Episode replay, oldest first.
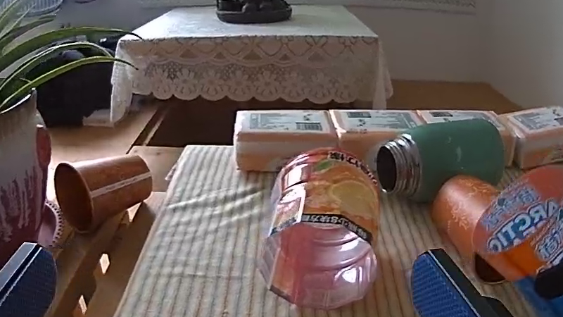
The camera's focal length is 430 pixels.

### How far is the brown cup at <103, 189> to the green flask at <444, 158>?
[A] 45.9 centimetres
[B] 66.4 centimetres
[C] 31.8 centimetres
[C]

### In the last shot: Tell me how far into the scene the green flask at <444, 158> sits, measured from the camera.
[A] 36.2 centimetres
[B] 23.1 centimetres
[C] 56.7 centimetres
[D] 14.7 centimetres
[A]

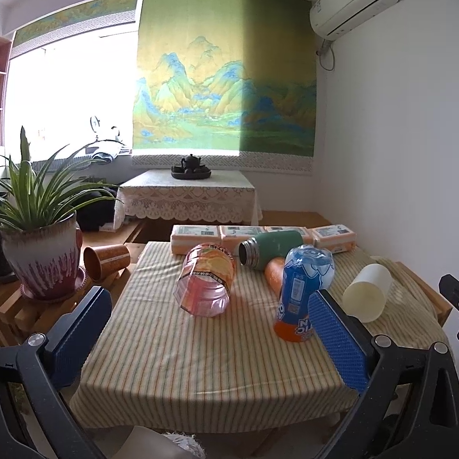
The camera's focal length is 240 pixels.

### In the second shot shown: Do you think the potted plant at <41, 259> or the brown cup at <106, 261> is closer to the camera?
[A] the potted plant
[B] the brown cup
[A]

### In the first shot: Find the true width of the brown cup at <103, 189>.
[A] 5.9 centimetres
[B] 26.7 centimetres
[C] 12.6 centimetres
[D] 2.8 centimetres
[A]

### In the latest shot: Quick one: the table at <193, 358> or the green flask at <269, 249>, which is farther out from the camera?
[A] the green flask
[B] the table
[A]

